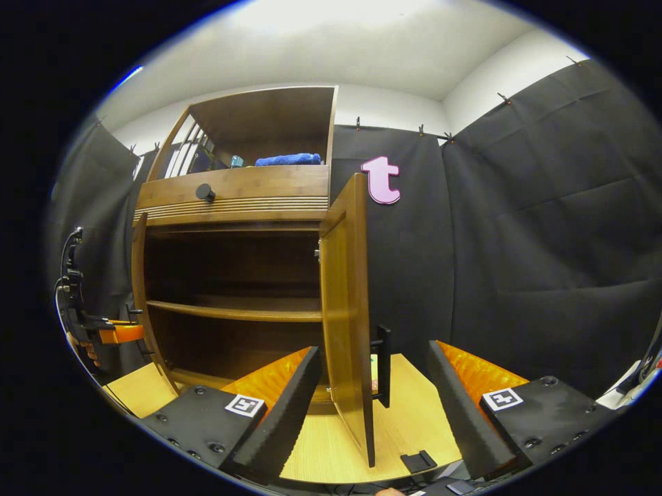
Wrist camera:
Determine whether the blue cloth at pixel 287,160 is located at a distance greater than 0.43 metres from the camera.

Yes

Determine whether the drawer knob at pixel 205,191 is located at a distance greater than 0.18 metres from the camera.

Yes

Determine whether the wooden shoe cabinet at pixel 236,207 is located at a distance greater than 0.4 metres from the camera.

Yes

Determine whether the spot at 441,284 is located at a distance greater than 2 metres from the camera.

No

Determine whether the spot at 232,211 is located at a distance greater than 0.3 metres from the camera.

Yes

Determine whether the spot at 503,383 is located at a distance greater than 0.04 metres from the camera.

Yes

